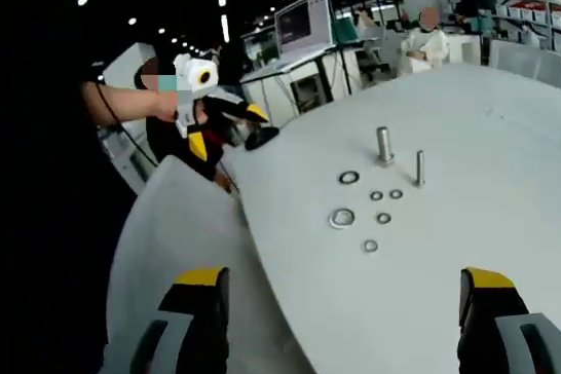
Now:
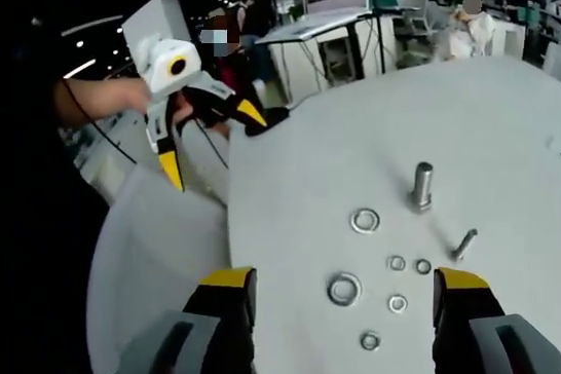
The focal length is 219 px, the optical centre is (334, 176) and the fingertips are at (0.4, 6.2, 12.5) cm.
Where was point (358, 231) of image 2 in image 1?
[344, 184]
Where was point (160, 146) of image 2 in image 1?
[189, 129]
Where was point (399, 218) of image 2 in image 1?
[373, 171]
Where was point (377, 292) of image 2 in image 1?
[366, 215]
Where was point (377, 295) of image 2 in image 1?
[367, 217]
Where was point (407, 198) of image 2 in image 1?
[377, 159]
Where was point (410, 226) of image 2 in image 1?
[382, 174]
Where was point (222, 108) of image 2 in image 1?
[234, 111]
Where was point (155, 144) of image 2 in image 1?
[185, 129]
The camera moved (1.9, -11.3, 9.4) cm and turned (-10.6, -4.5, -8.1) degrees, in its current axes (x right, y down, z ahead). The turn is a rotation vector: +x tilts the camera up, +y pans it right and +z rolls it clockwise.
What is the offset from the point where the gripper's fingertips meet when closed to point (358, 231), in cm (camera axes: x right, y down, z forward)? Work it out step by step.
Match in image 1: (344, 184)
Lens distortion: small
Corrected for the turn = (344, 184) rotated by (10.6, 4.5, 8.1) degrees = (363, 146)
Shift in y = 146 - 231 = -85 px
Pixels from centre = 146 - 176 = -30 px
Depth = (focal length × move down - pixels from centre × move ahead) / shift = (219 × (-11.3) - (-30) × 9.4) / (-85) = (-2474.7 - (-282)) / (-85) = -2192.7 / (-85) = 25.8 cm
Right of the camera = (x - centre x) × depth / focal length = (358 - 334) × 25.8 / 219 = 2.8 cm
Down from the camera = (y - centre y) × depth / focal length = (231 - 176) × 25.8 / 219 = 6.5 cm
Offset = (right, down, depth) - fingertips = (2.8, 6.5, 25.8) - (0.4, 6.2, 12.5) = (2.4, 0.3, 13.3) cm
Between the fingers? no
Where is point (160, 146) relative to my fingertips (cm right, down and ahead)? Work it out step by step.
Match in image 1: (189, 129)
Lens distortion: too large to triangulate
Depth ≈ 19.2 cm
Right of the camera ≈ -20.0 cm
Down from the camera ≈ -3.5 cm
Offset = (right, down, depth) - fingertips = (-20.0, -3.5, 19.2) - (0.4, 6.2, 12.5) = (-20.4, -9.7, 6.7) cm
Between the fingers? no
